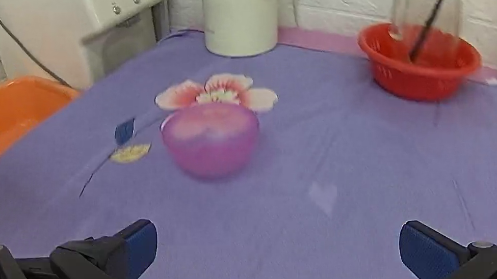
Does the width of the translucent purple plastic bowl exceed 200 mm?
Answer:
no
If I'm looking through this camera, how far away is the purple flowered tablecloth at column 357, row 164?
Answer:
407 mm
